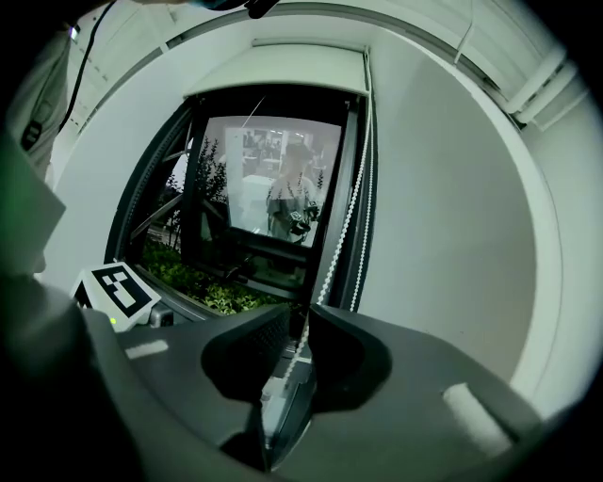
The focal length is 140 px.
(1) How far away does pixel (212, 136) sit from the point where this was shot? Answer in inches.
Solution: About 19.6 inches.
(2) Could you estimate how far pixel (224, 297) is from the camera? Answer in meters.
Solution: About 0.635 meters.
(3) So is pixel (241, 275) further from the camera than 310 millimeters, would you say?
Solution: Yes.
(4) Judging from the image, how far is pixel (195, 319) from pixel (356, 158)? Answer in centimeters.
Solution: About 54.8 centimeters.
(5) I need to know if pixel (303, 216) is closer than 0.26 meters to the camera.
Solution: No.
